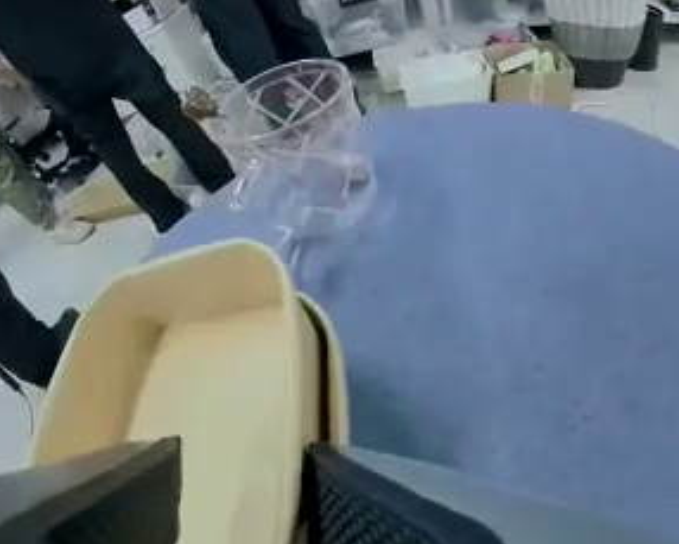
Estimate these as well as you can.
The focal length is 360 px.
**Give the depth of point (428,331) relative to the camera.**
Maybe 19.0 centimetres.

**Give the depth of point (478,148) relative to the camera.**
Maybe 26.1 centimetres.

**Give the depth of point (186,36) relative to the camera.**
Maybe 180.4 centimetres.

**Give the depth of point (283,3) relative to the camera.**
Maybe 112.8 centimetres.

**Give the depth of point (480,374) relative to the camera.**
Maybe 17.0 centimetres.

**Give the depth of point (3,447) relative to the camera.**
Maybe 87.1 centimetres.

